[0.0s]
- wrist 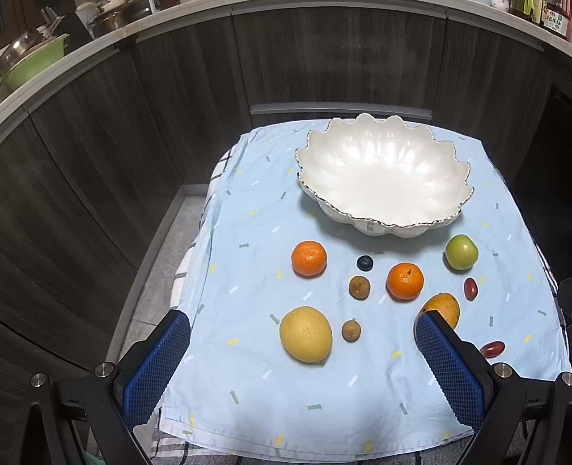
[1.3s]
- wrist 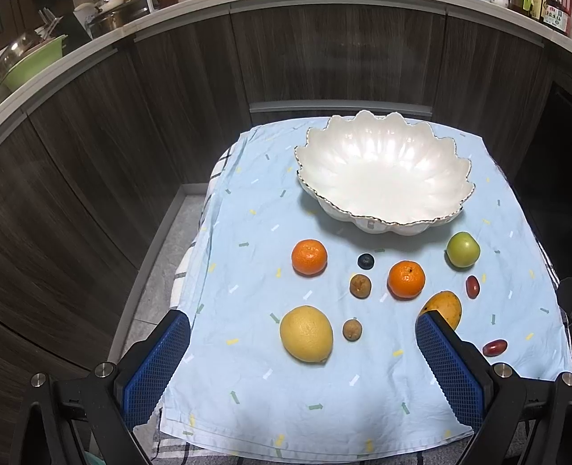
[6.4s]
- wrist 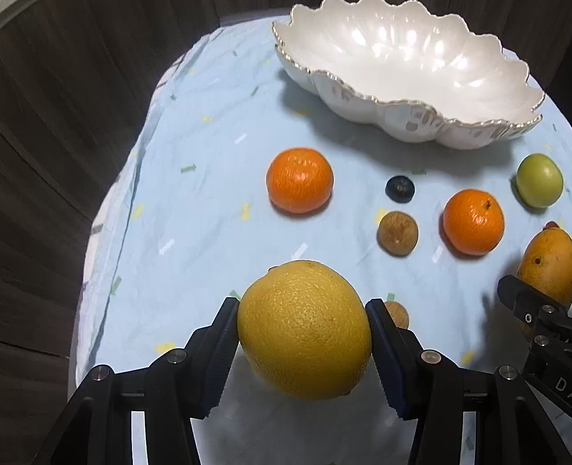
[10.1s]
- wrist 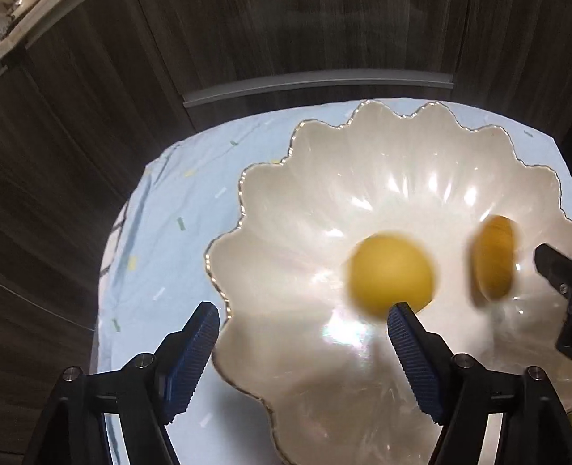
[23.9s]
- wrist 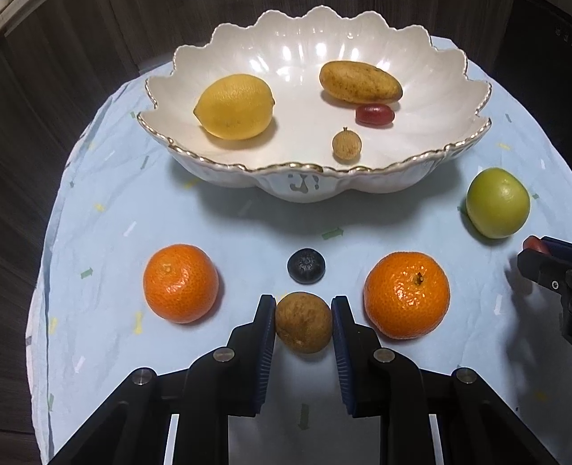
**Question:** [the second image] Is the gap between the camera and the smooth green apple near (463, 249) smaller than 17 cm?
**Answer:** no

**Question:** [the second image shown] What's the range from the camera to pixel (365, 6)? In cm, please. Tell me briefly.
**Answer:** 50.7 cm, roughly.

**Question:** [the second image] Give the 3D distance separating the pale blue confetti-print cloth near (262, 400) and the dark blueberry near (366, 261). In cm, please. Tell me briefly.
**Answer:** ~21.3 cm

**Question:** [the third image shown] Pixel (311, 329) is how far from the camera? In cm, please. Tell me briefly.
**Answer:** About 8.6 cm.

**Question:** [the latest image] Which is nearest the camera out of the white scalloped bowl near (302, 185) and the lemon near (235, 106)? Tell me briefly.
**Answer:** The white scalloped bowl sits closer.

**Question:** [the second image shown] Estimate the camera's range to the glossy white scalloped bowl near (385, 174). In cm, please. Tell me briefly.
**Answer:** I'd say 45.0 cm.

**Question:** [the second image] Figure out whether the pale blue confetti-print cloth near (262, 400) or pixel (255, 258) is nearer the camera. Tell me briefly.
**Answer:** Should be the pale blue confetti-print cloth near (262, 400).

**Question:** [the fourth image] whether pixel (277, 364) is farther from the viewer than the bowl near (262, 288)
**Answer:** no

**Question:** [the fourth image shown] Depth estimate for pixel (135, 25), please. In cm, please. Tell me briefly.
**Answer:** Around 34.9 cm.

